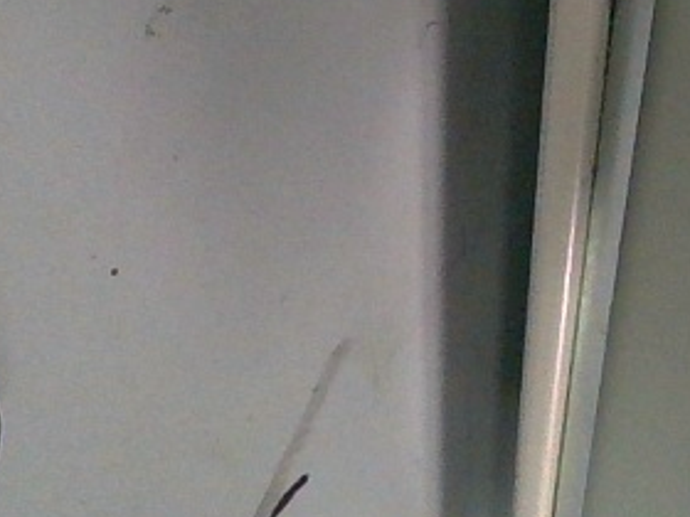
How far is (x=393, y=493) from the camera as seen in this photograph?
21.3 cm

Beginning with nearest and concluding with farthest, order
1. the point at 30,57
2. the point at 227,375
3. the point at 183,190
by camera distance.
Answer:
the point at 30,57, the point at 183,190, the point at 227,375

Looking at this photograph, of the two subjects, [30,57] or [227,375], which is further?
[227,375]

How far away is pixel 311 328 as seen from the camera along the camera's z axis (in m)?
0.157

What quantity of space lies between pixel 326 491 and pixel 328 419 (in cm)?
1.7

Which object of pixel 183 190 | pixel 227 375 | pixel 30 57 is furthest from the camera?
pixel 227 375

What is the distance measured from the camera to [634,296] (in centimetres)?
15.9

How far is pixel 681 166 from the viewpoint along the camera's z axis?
14.1cm

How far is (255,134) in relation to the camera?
12.5cm

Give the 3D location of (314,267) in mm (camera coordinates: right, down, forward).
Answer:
(-5, 1, 151)

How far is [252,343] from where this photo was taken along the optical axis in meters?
0.142

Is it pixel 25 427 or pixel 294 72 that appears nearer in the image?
pixel 25 427

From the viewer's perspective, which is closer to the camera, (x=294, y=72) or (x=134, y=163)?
(x=134, y=163)

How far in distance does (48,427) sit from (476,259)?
124mm

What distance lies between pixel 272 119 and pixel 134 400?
39mm

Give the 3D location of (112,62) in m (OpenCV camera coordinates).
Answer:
(-0.024, -0.020, 0.098)

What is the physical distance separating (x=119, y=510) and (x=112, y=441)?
1.1cm

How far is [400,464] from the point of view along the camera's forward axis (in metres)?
0.212

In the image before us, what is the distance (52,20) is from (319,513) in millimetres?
117

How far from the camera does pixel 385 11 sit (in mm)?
145

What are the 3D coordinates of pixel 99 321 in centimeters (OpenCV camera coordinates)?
(-2.8, 0.7, 11.0)

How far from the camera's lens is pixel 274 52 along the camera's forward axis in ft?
0.403
